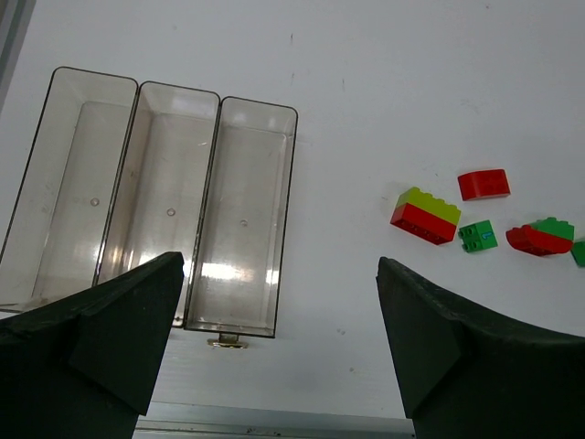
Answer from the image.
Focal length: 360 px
whats the distance gripper tips -> the red lego at (488, 183)
I need it in centimetres.
~37.6 centimeters.
gripper has to go right for the small green lego at (478, 237)? Return a boolean.
True
How far off is the small green brick at (551, 226) from the hand's fingertips? I need it in centimetres.
~40.7 centimeters.
The small green lego at (478, 237): still ahead of the fingertips after they advance 10 centimeters in the direction they face? Return a boolean.
True
